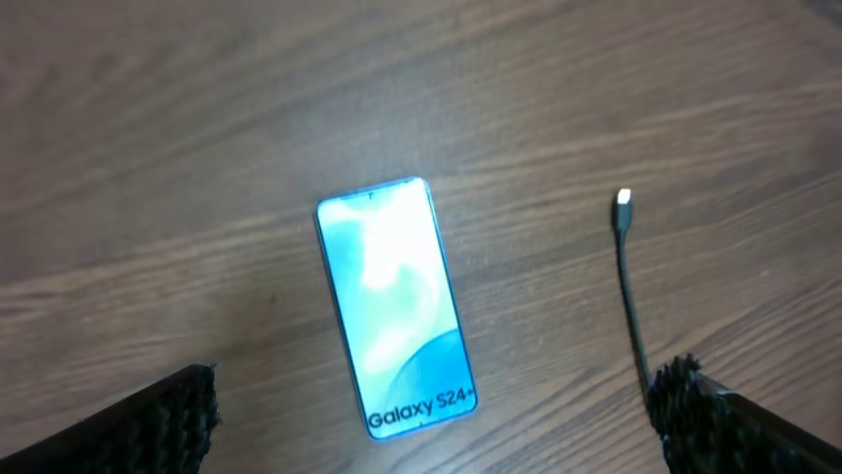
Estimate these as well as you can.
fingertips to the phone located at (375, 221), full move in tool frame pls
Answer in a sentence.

Shift 1.2 inches to the left, 1.6 inches down and 7.2 inches forward.

